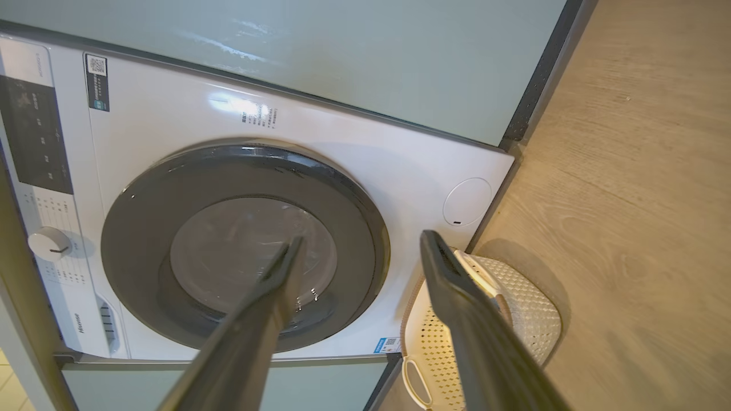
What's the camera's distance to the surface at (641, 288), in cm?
35.2
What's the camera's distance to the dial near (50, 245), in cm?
38.2
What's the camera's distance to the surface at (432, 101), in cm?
44.4
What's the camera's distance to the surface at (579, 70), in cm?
47.5
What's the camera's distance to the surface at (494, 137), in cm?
50.8
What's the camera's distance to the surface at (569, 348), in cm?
42.4
